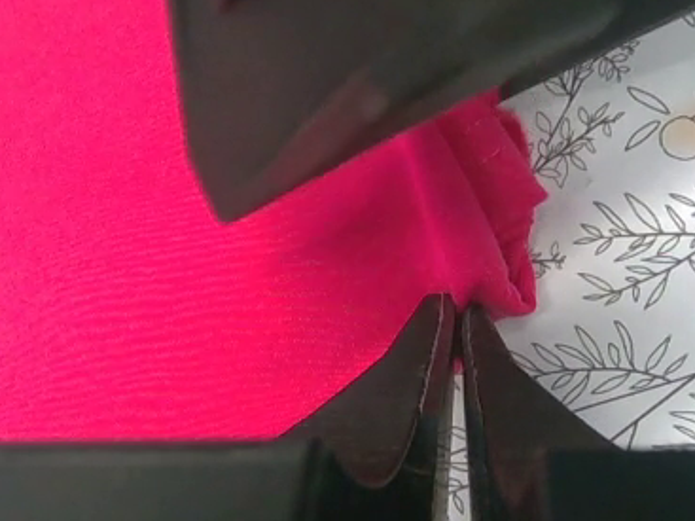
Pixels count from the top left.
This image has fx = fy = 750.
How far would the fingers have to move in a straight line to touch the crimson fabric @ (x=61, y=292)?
83 millimeters

